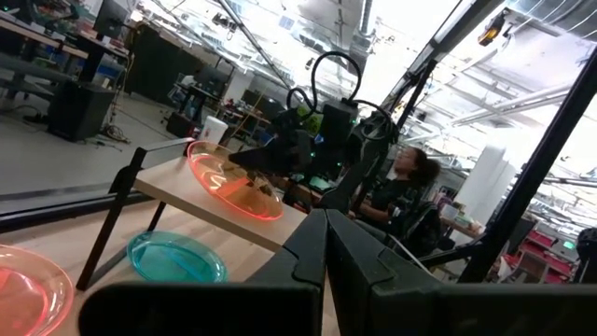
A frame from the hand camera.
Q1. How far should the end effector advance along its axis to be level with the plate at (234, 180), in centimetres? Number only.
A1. 34.8

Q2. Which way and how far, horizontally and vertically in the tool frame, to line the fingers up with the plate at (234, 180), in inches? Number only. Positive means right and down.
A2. [-4.6, 4.9]

